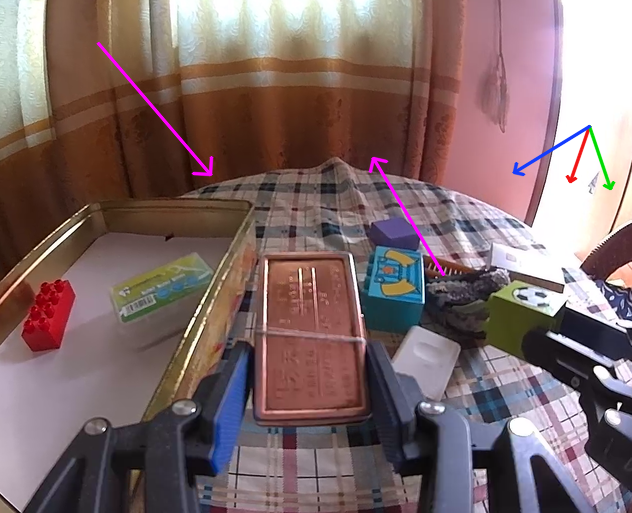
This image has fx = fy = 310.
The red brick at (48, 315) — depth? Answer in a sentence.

From where the picture was taken, the red brick at (48, 315) is about 16.2cm away.

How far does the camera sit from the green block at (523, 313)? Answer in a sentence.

The image puts the green block at (523, 313) at a depth of 12.8cm.

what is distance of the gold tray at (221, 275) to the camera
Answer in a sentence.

From the lens, the gold tray at (221, 275) is about 17.9cm away.

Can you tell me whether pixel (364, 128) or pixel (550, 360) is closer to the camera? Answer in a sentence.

Checking pixel (364, 128) against pixel (550, 360), the one with less depth is pixel (550, 360).

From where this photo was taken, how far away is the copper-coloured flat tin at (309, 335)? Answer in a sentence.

The camera sees the copper-coloured flat tin at (309, 335) at a depth of 11.3cm.

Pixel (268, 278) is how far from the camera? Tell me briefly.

Judging by eye, pixel (268, 278) is 12.8cm from the camera.

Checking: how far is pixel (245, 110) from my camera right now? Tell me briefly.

The camera sees pixel (245, 110) at a depth of 61.0cm.

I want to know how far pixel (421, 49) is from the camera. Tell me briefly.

The camera depth at pixel (421, 49) is 51.5cm.

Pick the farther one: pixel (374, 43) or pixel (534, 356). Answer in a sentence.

Between pixel (374, 43) and pixel (534, 356), the one lying at greater depth is pixel (374, 43).

